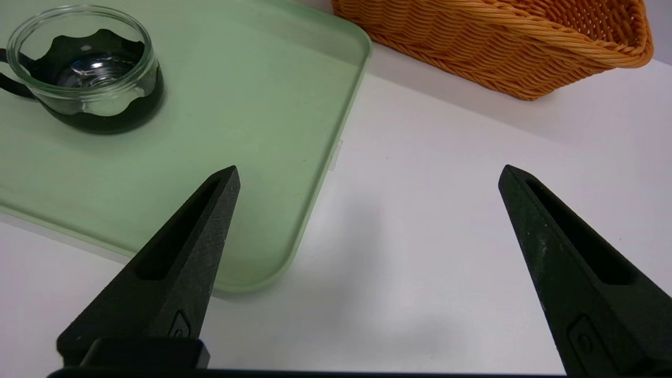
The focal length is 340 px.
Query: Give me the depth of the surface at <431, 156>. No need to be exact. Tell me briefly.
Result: The surface at <431, 156> sits about 0.29 m away.
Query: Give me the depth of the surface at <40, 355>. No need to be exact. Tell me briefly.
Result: The surface at <40, 355> sits about 0.17 m away.
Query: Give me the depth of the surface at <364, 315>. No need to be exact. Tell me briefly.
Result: The surface at <364, 315> sits about 0.21 m away.
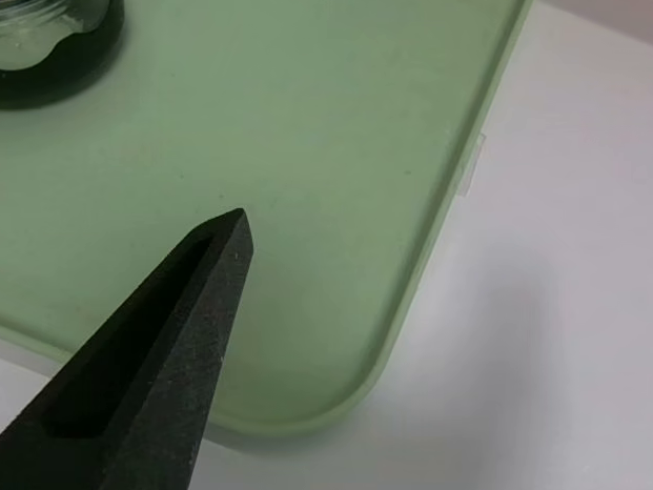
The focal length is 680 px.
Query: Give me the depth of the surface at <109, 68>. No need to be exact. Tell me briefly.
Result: The surface at <109, 68> sits about 0.27 m away.
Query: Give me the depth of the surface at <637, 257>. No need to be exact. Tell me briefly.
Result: The surface at <637, 257> sits about 0.24 m away.
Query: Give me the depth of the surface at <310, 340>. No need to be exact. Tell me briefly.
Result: The surface at <310, 340> sits about 0.22 m away.
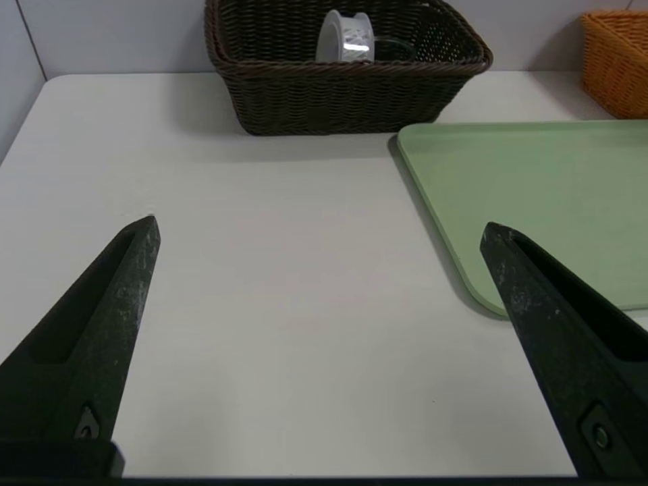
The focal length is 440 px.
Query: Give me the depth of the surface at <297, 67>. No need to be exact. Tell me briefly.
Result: The surface at <297, 67> sits about 0.41 m away.
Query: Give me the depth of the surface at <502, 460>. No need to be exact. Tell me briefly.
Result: The surface at <502, 460> sits about 0.28 m away.
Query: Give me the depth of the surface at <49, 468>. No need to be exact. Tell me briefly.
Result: The surface at <49, 468> sits about 0.05 m away.
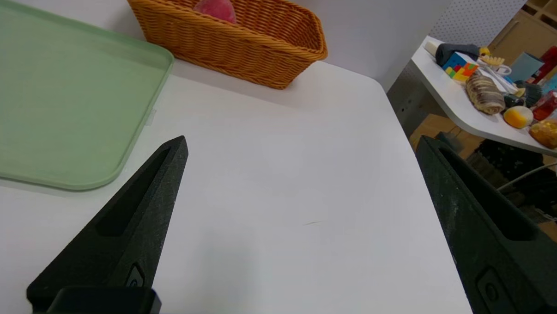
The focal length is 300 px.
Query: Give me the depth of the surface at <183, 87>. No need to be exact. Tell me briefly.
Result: The surface at <183, 87> sits about 0.41 m away.
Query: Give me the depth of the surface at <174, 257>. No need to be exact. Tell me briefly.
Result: The surface at <174, 257> sits about 0.25 m away.
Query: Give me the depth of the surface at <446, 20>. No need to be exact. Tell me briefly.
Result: The surface at <446, 20> sits about 1.21 m away.
